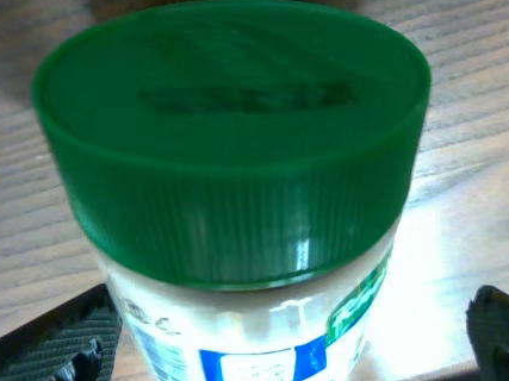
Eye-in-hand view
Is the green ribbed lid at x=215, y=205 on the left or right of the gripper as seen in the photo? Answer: Pretty sure it's left.
